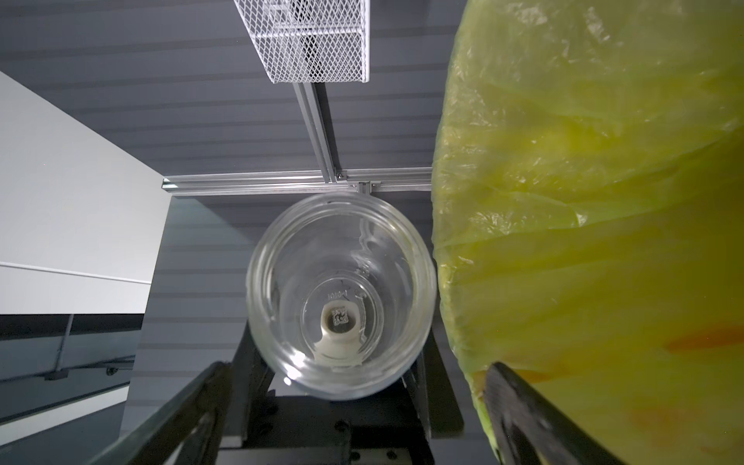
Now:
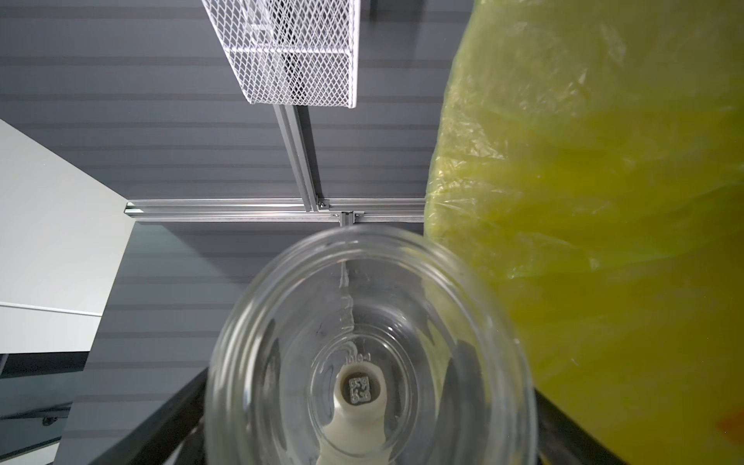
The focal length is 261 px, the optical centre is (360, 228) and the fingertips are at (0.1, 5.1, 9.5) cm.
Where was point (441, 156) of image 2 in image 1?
[446, 126]
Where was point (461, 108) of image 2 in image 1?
[463, 81]
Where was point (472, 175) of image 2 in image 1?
[473, 142]
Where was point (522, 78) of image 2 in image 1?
[514, 53]
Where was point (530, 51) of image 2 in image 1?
[520, 28]
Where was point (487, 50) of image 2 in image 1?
[483, 27]
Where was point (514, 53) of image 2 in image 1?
[507, 30]
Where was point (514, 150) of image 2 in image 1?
[510, 118]
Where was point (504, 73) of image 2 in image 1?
[499, 48]
